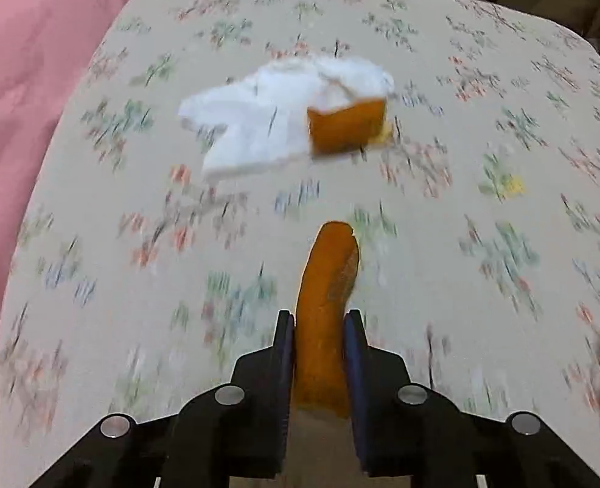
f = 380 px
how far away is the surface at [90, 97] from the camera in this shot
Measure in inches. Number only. 7.5
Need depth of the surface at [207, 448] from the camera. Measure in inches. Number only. 2.6
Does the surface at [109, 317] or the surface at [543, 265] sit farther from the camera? surface at [543, 265]
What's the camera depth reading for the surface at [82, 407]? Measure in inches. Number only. 4.5
